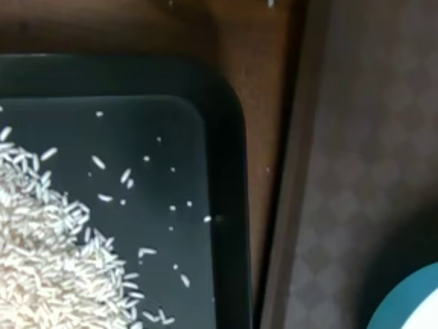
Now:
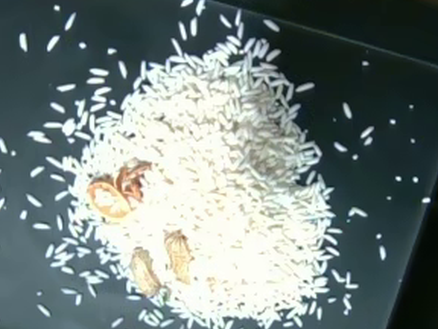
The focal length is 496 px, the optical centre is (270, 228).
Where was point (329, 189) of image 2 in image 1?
[109, 240]
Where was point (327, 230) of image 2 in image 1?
[124, 278]
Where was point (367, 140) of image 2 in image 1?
[128, 183]
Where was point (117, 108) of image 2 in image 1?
out of view
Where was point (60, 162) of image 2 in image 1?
out of view
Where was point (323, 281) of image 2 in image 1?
[138, 325]
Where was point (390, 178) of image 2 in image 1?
[165, 210]
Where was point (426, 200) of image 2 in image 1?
[207, 218]
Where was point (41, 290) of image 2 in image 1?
out of view
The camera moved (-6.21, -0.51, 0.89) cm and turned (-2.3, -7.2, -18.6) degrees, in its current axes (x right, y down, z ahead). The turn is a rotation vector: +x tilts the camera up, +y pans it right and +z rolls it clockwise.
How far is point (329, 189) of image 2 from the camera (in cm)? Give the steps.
Match in image 1: (109, 240)
Lens distortion: small
Corrected for the turn = (109, 240) rotated by (2.3, 7.2, 18.6) degrees = (182, 180)
Disparity in x = 182 - 329 = -147 px
Pixels from centre = 182 - 270 = -88 px
Depth = (focal length * move right - pixels from centre * move ahead) / disparity = (496 * (-6.21) - (-88) * 0.89) / (-147) = (-3080.16 - (-78.32)) / (-147) = -3001.84 / (-147) = 20.4 cm
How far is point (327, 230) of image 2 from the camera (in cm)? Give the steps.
Match in image 1: (124, 278)
Lens distortion: small
Corrected for the turn = (124, 278) rotated by (2.3, 7.2, 18.6) degrees = (184, 219)
Disparity in x = 184 - 327 = -143 px
Pixels from centre = 184 - 270 = -86 px
Depth = (focal length * move right - pixels from centre * move ahead) / disparity = (496 * (-6.21) - (-86) * 0.89) / (-143) = (-3080.16 - (-76.54)) / (-143) = -3003.62 / (-143) = 21.0 cm
